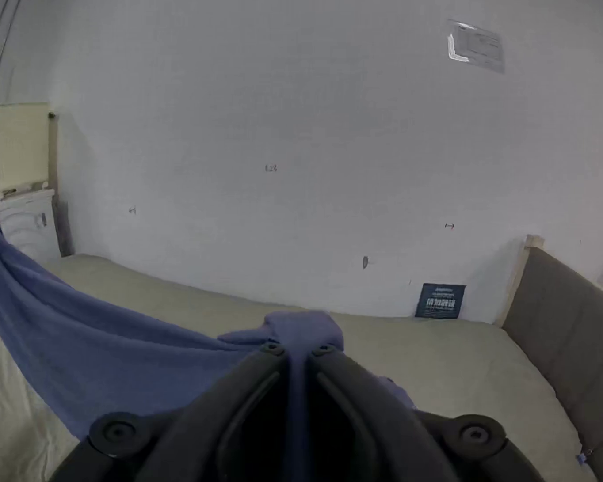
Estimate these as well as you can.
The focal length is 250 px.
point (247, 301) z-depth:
35.1 inches
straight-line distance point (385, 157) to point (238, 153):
19.1 inches
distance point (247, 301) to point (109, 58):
51.4 inches
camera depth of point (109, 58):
29.3 inches
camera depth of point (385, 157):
28.6 inches
